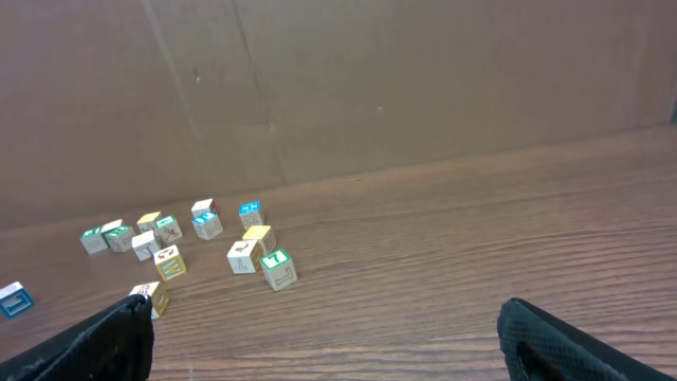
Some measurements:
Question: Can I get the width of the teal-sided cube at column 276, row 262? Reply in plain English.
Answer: About 3.3 cm, judging by the image.

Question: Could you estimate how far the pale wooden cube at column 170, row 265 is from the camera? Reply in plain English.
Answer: It's about 44.4 cm away.

